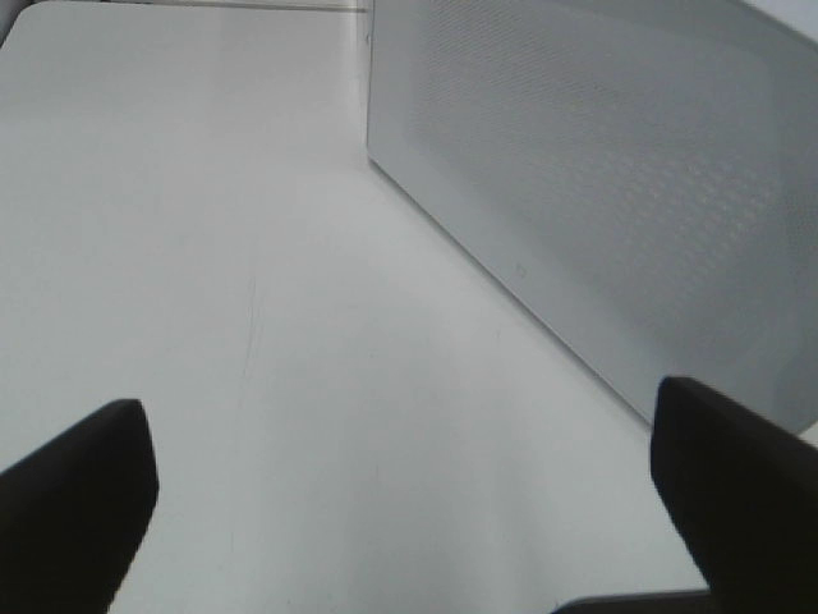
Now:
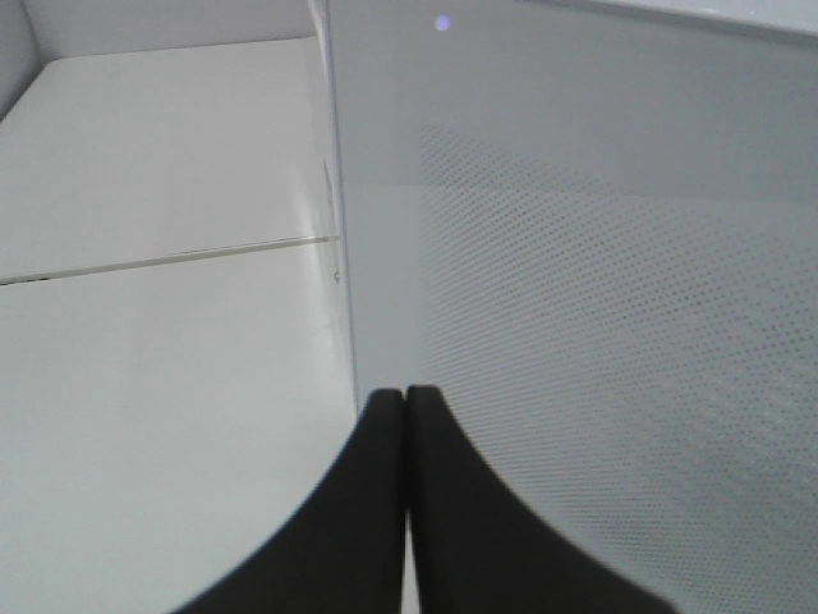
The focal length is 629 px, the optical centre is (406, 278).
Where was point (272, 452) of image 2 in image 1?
[309, 150]
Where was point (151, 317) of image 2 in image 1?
[226, 48]
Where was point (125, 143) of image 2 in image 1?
out of view
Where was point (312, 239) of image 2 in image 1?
[353, 9]
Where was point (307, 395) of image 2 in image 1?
[336, 121]
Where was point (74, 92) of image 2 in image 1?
out of view
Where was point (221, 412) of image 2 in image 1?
[276, 120]
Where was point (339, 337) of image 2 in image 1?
[364, 86]
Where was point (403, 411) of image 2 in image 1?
on the gripper
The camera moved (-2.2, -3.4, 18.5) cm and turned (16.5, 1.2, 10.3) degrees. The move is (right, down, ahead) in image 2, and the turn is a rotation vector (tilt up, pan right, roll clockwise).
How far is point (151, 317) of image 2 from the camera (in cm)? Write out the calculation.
In image 1: (226, 48)
Lens distortion: small
Without the rotation = (226, 48) rotated by (-16.5, -1.2, -10.3) degrees = (201, 271)
Disparity in x = 201 − 151 = 50 px
Pixels from centre = 201 − 406 = -205 px
Depth = (focal length × move right − pixels from centre × move ahead) / disparity = (629 × (-2.2) − (-205) × 18.5) / 50 = (-1383.8 − (-3792.5)) / 50 = 2408.7 / 50 = 48.2 cm
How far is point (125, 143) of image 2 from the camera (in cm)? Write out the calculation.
In image 1: out of view, so can't triangulate
Depth by eye ≈ 72.9 cm
